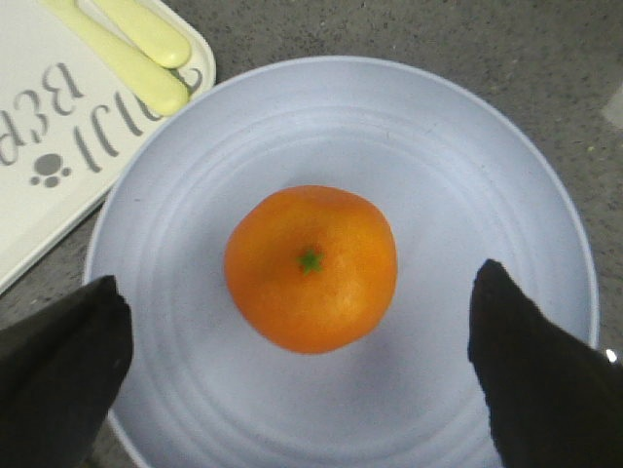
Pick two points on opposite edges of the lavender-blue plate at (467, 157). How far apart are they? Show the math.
Real span ≈ 21.7 cm
Edges: (88, 262), (593, 262)
Span in the image = 593 - 88 = 505 px
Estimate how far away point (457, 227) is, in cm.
23.4
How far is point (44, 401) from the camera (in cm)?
7.2
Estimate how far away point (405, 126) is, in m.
0.244
